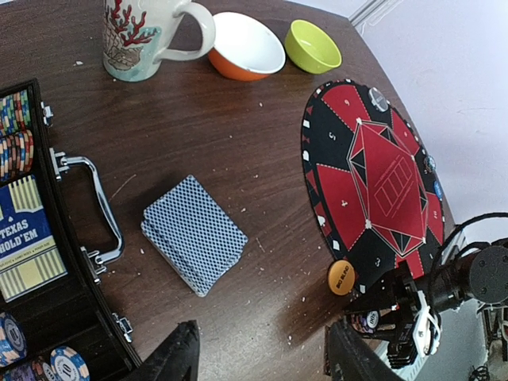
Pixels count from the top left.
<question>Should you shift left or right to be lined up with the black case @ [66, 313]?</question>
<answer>left</answer>
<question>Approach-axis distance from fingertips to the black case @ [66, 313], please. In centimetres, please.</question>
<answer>4.9</answer>
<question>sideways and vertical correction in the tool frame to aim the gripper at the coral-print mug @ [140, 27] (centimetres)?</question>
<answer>11.6 left, 14.8 up</answer>
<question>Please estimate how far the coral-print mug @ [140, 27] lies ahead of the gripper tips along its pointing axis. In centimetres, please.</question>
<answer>17.7</answer>
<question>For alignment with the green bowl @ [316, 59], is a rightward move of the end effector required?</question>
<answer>yes</answer>
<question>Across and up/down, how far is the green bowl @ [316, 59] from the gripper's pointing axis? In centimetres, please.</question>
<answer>8.1 right, 12.7 up</answer>
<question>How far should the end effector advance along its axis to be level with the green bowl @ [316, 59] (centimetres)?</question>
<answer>38.3</answer>
